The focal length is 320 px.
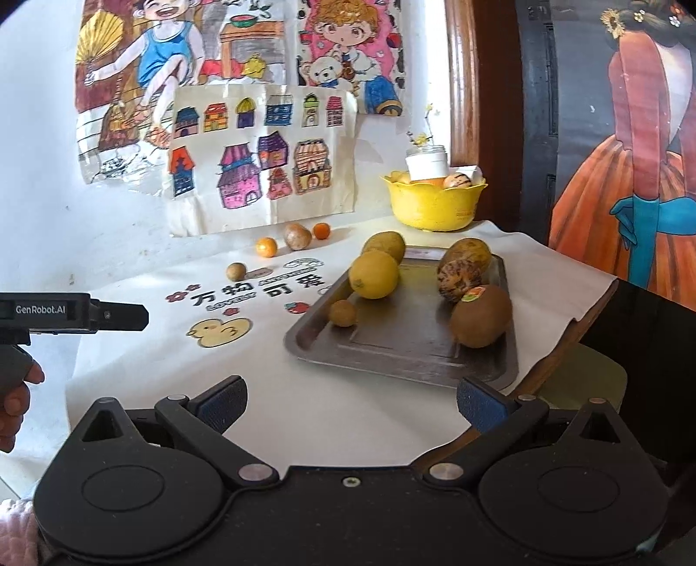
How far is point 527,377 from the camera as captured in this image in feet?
0.824

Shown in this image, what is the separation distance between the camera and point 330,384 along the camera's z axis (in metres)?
0.254

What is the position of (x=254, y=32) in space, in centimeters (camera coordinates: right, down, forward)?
(-17.0, -46.9, 41.0)

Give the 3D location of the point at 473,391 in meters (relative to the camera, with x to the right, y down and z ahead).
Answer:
(0.045, 0.034, 0.111)

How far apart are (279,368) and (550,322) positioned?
286mm

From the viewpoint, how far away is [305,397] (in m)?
0.242

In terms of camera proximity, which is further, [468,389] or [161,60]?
[161,60]

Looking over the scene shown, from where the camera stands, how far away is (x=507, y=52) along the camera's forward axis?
22.23 inches

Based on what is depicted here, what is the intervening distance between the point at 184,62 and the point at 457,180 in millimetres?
521

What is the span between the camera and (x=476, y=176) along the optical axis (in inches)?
23.16

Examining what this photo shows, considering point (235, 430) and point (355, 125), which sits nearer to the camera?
point (235, 430)

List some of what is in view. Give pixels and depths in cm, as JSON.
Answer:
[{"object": "yellow lemon", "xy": [373, 274], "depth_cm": 35.6}, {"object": "small round brown fruit", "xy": [236, 271], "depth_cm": 43.2}, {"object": "sticker", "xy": [473, 294], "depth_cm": 27.4}, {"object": "striped fruit", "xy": [457, 278], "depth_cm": 34.6}, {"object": "metal tray", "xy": [405, 348], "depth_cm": 29.7}, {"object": "yellow bowl", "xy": [435, 204], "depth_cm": 55.8}]

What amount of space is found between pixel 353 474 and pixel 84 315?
16.8 cm

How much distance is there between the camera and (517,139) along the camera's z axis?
696 mm

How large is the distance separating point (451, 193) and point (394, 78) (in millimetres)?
316

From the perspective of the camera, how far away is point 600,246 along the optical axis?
638 mm

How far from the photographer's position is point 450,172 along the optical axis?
2.011 feet

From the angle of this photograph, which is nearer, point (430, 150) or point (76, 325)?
point (76, 325)
